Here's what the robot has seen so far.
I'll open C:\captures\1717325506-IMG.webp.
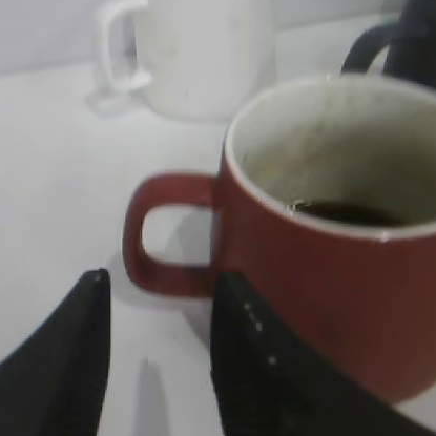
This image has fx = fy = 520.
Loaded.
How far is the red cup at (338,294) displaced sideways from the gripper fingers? 0.047 metres to the right
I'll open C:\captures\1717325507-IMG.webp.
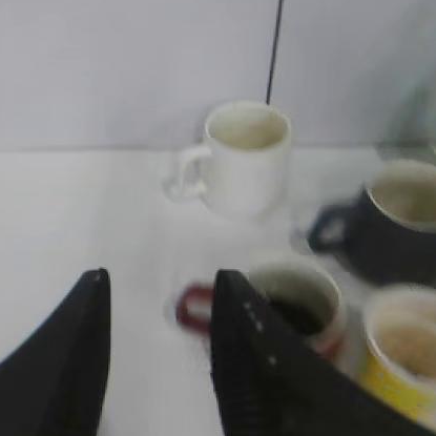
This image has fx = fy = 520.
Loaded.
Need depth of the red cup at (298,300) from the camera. ~0.390 metres
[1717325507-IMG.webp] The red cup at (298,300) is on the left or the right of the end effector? right
